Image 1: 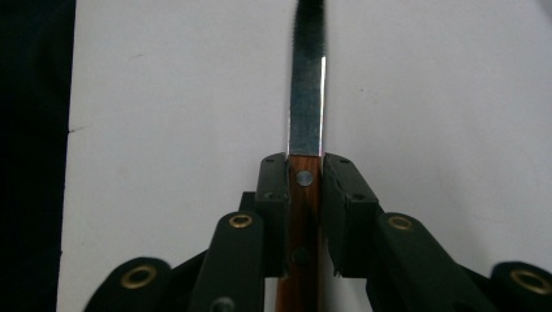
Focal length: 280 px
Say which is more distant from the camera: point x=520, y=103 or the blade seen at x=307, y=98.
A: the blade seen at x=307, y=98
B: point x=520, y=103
B: point x=520, y=103
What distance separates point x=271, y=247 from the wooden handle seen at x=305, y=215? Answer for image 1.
17 mm
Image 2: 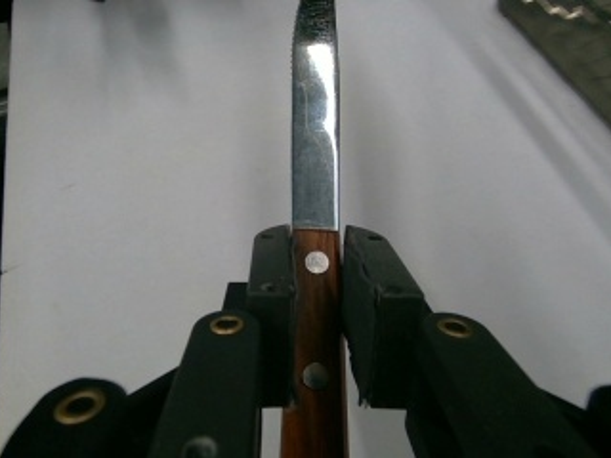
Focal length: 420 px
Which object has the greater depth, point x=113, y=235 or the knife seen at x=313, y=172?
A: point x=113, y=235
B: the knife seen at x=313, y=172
A: point x=113, y=235
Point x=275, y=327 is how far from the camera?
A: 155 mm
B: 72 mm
B: 72 mm
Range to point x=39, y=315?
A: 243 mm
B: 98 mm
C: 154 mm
C: 154 mm
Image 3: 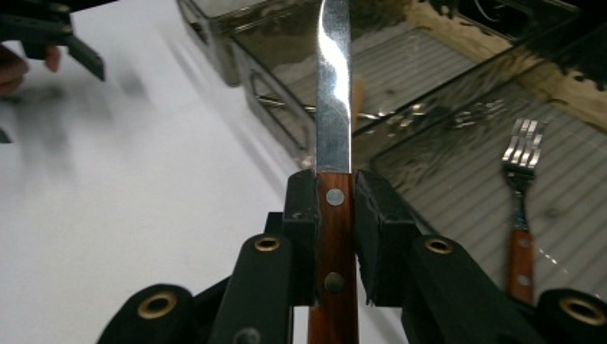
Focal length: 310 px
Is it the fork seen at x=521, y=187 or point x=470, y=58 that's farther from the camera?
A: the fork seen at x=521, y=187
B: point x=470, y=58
B: point x=470, y=58
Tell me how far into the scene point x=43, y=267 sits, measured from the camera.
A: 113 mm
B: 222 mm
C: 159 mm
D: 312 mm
B: 222 mm
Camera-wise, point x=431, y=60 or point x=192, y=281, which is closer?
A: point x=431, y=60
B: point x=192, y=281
B: point x=192, y=281
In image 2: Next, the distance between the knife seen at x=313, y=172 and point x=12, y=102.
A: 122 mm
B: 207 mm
B: 207 mm
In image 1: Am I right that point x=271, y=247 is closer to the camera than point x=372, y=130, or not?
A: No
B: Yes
B: Yes
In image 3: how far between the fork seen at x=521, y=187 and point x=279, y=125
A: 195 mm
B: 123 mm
A: 195 mm
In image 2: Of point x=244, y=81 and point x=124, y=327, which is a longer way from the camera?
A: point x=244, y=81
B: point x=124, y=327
A: point x=244, y=81
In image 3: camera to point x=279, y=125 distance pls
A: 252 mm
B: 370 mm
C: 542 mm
A: 252 mm
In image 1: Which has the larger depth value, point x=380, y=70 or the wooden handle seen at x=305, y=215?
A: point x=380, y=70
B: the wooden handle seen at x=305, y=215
A: point x=380, y=70
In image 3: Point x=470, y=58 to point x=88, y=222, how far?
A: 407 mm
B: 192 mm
A: 407 mm
